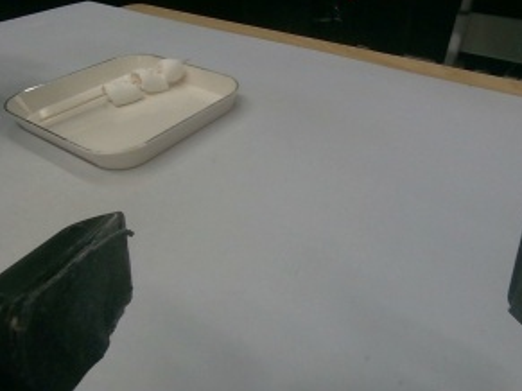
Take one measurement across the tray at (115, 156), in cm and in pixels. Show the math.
Actual size ≈ 15.7 cm
Opposite edges: (46, 140), (223, 75)
Size in pixels = √((223 − 46)² + (140 − 75)²) = 189 px
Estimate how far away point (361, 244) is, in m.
0.22
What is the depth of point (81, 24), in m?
0.54
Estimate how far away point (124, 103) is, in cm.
34.6
